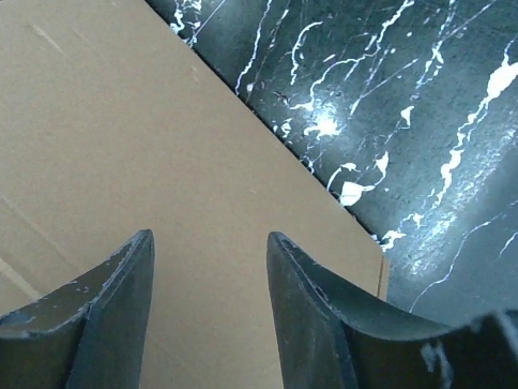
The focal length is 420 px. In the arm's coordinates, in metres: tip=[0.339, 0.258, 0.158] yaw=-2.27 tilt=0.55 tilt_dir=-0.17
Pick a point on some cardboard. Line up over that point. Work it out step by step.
Cardboard: at (46, 124)
Going straight down, the gripper lands at: (276, 129)
Gap right in the picture ≈ -0.071 m
Gap up in the picture ≈ 0.033 m
Picture right, in the arm's axes = (cos(yaw), sin(yaw)) = (cos(-2.27), sin(-2.27)) = (-0.644, -0.765)
Picture up, in the arm's axes = (-sin(yaw), cos(yaw)) = (0.765, -0.644)
Move = gap right × picture right + gap up × picture up = -0.071 × (-0.644, -0.765) + 0.033 × (0.765, -0.644) = (0.071, 0.033) m
New position = tip + move = (0.339, 0.258) + (0.071, 0.033) = (0.410, 0.291) m
Length of the move = √(0.071² + 0.033²) = 0.078 m
Already lined up (within 0.02 m)? 0.078 ≥ 0.02, so no
